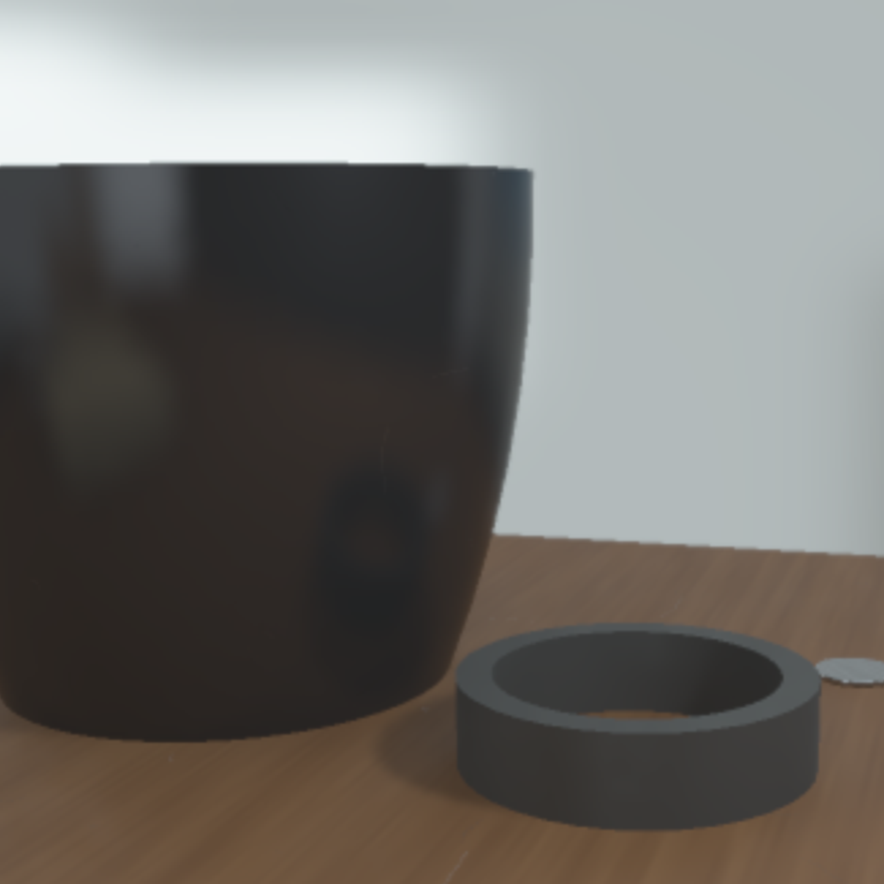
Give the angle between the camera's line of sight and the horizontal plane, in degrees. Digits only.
8
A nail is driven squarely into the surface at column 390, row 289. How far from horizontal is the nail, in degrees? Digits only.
4
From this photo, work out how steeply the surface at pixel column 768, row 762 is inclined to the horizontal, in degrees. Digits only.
90
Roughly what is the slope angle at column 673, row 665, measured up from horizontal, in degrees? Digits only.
90
